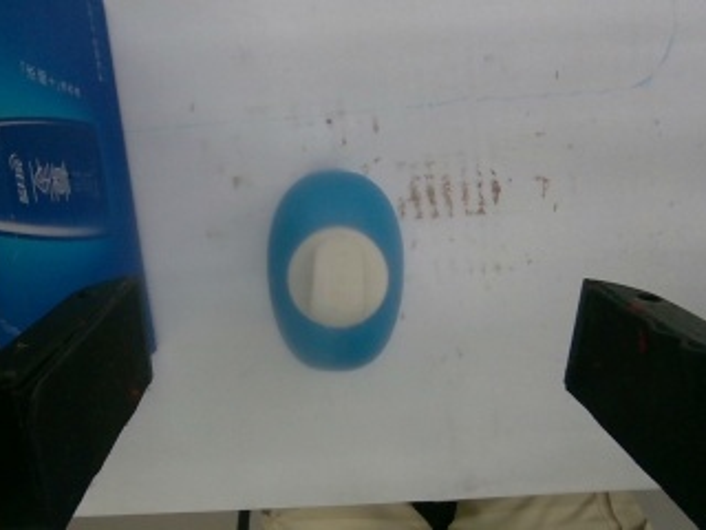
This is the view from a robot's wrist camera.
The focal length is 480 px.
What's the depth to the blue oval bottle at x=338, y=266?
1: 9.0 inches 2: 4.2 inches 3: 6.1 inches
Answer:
3: 6.1 inches
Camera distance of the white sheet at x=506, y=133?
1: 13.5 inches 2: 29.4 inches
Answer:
1: 13.5 inches
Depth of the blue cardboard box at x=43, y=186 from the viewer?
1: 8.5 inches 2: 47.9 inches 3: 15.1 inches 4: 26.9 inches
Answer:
1: 8.5 inches
